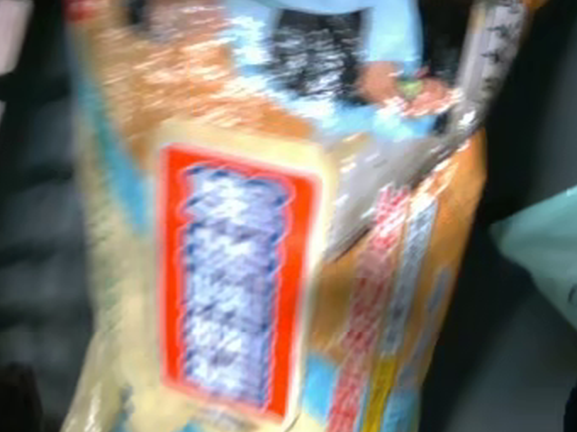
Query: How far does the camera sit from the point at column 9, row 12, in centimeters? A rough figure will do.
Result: Maybe 17 centimeters.
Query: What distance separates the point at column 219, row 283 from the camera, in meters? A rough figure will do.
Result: About 0.15 meters from the camera.
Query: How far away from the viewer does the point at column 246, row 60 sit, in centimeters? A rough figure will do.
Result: It's roughly 13 centimeters from the lens.
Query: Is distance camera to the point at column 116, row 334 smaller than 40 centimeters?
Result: Yes.
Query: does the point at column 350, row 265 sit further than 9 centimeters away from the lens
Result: Yes.
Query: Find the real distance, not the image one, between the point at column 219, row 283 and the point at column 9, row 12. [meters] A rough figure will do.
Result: The distance is about 0.10 meters.
